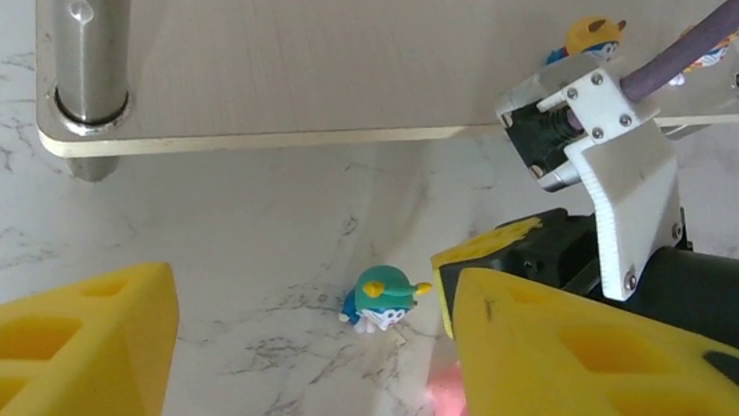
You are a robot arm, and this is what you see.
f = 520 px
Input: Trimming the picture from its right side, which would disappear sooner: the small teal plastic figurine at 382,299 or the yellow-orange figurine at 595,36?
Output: The yellow-orange figurine.
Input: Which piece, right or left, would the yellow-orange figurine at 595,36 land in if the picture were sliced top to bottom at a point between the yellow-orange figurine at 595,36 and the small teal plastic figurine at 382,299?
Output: Right.
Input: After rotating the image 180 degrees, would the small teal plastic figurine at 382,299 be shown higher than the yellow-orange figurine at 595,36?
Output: Yes.
